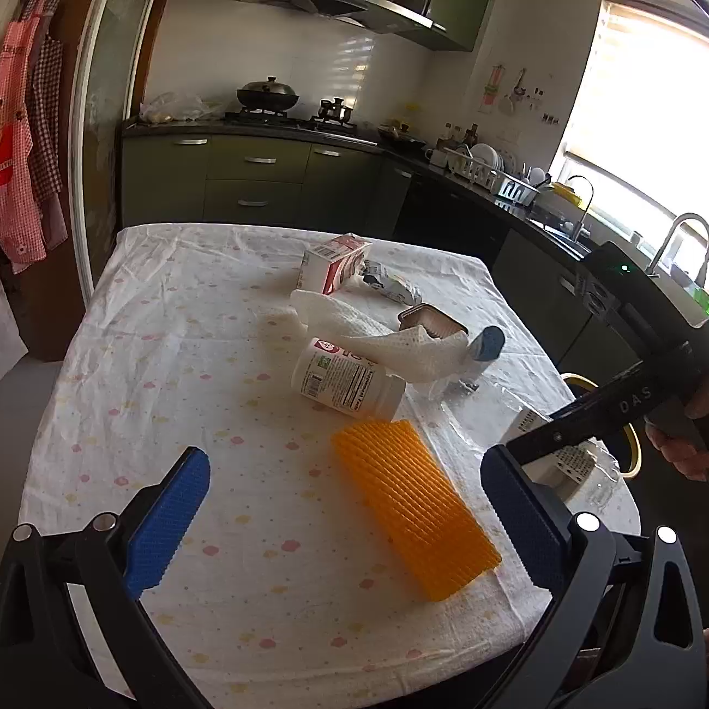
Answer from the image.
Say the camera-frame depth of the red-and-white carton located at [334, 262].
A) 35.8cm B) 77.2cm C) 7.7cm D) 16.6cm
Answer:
A
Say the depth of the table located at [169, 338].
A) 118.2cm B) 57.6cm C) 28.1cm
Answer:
C
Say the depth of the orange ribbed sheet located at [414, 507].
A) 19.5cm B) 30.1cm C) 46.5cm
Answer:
A
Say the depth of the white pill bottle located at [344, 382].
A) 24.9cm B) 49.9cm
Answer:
A
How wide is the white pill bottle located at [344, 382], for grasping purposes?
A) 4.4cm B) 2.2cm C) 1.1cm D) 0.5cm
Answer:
A
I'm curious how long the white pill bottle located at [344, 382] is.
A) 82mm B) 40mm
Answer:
A
